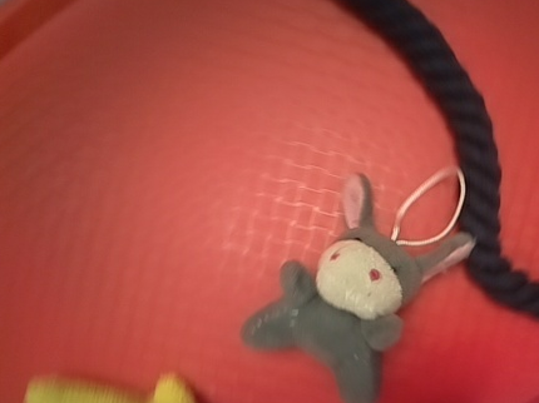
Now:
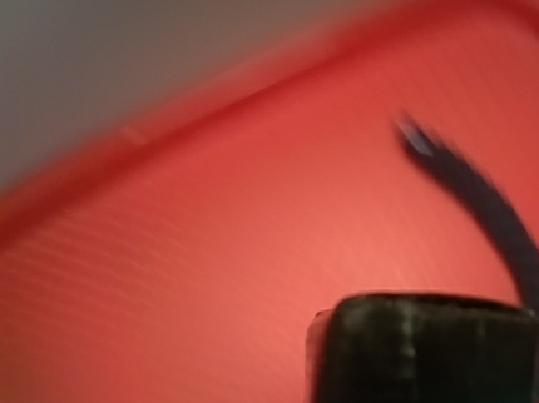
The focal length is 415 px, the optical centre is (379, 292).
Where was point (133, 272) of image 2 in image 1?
[15, 164]
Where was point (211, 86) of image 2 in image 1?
out of view
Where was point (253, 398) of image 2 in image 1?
[158, 293]
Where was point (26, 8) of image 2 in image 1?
out of view
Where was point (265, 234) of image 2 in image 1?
[153, 109]
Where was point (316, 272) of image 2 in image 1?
[214, 148]
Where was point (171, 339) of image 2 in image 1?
[61, 235]
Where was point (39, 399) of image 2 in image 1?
out of view
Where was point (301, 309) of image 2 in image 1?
[201, 192]
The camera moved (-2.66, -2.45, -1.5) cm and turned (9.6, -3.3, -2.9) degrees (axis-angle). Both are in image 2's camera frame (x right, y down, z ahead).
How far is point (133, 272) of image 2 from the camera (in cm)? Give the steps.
Same point in image 1: (15, 164)
Lens distortion: too large to triangulate
Depth ≈ 19.6 cm
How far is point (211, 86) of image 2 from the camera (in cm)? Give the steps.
Same point in image 1: out of view, so can't triangulate
Depth ≈ 20.3 cm
